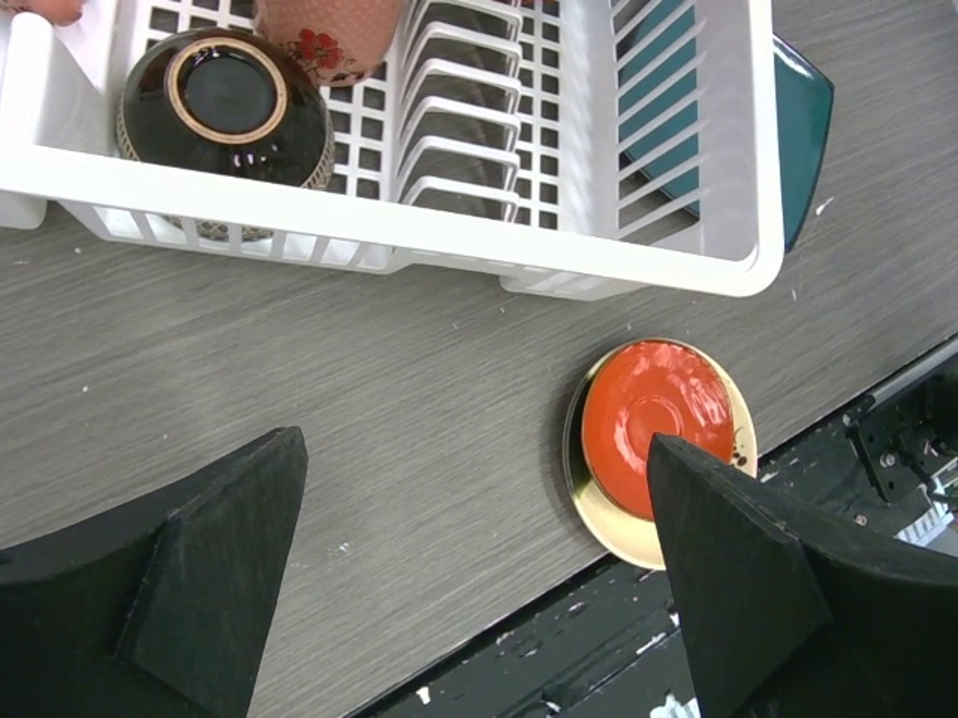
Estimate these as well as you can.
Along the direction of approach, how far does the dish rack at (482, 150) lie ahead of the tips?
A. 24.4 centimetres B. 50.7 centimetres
A. 24.4 centimetres
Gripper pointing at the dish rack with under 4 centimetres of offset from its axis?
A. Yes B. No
B. No
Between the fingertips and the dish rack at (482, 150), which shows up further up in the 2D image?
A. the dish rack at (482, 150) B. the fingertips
A. the dish rack at (482, 150)
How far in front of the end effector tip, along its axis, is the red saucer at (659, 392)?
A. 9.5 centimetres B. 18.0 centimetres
B. 18.0 centimetres
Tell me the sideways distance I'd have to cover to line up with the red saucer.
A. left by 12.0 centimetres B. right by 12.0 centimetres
B. right by 12.0 centimetres
